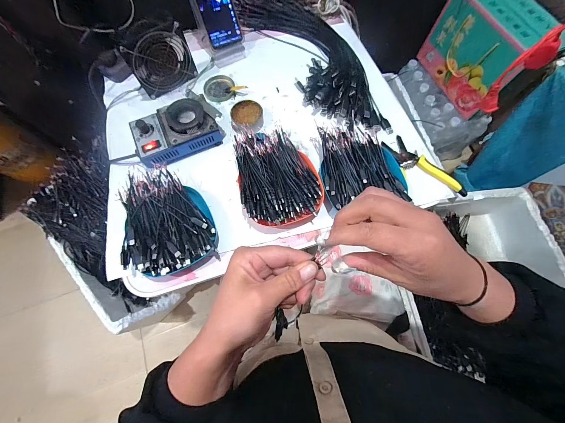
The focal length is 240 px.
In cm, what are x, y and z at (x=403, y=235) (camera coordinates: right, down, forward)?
(9.1, 1.8, 18.1)

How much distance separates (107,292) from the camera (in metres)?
0.70

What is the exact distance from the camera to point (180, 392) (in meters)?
0.22

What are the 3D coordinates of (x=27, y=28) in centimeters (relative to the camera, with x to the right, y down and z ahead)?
(-50.6, -36.5, 48.1)

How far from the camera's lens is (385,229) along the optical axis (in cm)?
18.6

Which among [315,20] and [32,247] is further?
[32,247]

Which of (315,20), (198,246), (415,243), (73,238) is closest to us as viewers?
(415,243)

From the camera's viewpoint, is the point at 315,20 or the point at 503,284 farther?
the point at 315,20

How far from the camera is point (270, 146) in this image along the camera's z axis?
16.99 inches

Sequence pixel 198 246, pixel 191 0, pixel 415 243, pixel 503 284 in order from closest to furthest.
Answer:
pixel 415 243
pixel 503 284
pixel 198 246
pixel 191 0

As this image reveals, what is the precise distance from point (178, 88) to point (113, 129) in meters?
0.16

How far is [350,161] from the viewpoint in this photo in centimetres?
41.9

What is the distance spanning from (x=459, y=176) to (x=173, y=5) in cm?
95.8

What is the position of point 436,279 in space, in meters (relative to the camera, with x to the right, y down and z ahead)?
(0.119, 0.053, 0.189)

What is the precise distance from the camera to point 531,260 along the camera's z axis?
26.35 inches

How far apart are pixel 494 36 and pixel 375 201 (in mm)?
827

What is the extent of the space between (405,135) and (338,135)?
15.6 centimetres

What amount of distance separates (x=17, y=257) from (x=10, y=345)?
1.119 feet

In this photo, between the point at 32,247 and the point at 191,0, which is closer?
the point at 191,0

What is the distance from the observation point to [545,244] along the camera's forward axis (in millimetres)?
633

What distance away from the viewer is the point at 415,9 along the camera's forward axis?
0.82m

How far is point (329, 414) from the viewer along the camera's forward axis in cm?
20.7

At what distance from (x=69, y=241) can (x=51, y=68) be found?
1.474 ft
